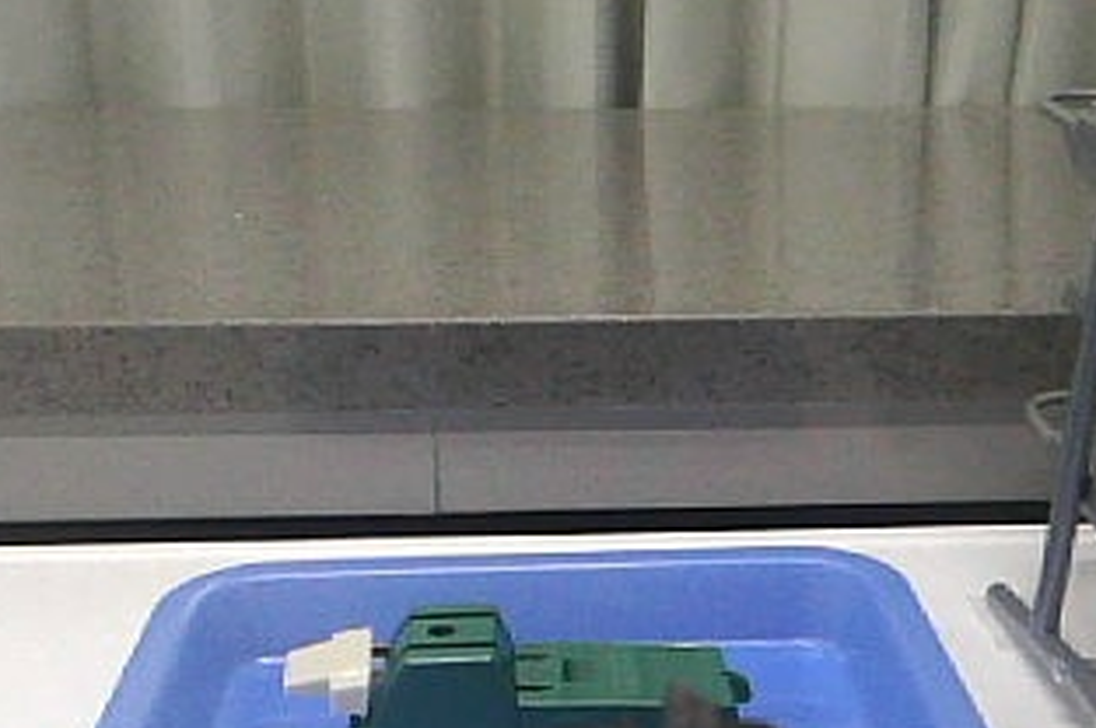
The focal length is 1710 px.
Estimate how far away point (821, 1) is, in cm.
130.5
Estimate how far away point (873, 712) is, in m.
0.57
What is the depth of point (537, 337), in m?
0.71
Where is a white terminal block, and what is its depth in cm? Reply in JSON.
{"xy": [341, 663], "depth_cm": 52.4}
